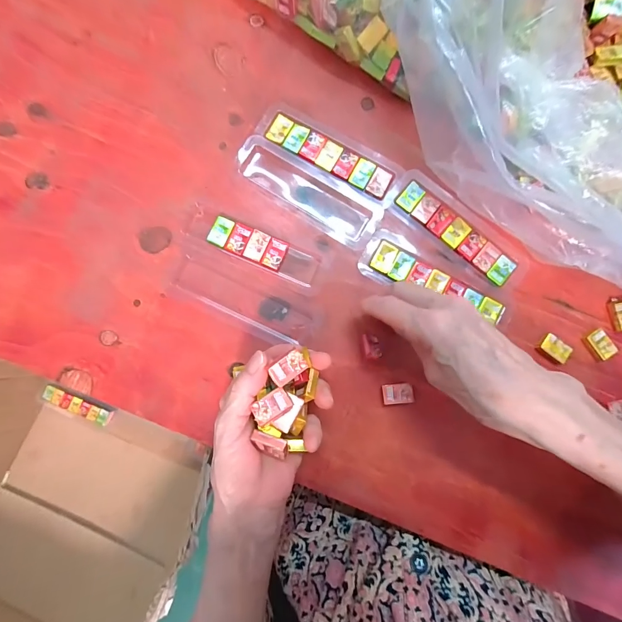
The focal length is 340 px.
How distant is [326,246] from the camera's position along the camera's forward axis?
0.31 metres

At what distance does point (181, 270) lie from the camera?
30.1 cm

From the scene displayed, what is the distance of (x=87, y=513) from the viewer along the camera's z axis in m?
0.64

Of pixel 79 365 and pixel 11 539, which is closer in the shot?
pixel 79 365

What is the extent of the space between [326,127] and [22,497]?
82.2 centimetres

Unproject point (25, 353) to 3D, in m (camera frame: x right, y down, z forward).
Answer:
(-0.244, 0.036, 0.293)

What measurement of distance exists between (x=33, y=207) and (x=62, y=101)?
10.3 cm

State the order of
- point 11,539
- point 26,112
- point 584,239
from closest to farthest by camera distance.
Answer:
point 584,239, point 26,112, point 11,539

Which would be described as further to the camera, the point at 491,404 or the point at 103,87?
the point at 103,87

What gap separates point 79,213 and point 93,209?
13mm

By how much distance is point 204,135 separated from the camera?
316mm

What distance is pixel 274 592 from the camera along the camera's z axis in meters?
0.34

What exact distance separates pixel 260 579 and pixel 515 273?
32.3cm

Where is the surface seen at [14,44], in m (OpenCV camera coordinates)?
(-0.279, -0.252, 0.324)

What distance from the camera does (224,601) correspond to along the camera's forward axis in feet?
0.80

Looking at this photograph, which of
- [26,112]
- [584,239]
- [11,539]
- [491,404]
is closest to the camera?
[491,404]

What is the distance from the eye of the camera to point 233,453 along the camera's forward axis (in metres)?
0.23

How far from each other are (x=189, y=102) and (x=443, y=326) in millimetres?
300

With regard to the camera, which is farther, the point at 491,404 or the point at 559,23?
the point at 559,23

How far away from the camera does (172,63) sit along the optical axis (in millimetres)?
323

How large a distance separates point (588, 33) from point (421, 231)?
24.3cm

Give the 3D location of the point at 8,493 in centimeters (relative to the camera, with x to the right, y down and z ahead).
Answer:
(-56.5, 34.1, 64.0)

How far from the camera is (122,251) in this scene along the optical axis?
0.31m
